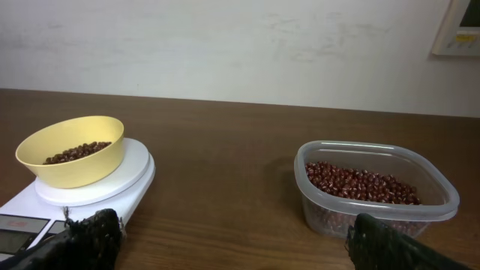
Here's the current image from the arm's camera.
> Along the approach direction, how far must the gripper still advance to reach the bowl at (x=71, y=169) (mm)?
156
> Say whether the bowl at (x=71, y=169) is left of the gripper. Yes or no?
Yes
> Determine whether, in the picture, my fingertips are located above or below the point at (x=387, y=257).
Above
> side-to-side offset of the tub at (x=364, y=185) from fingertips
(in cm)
16.1 to the right
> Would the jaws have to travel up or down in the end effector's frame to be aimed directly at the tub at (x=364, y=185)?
down
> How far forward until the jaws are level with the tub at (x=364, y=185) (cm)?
18.5
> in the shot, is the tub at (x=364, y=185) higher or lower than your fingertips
Higher
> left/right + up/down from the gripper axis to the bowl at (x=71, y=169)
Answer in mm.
186 to the left / 76 down
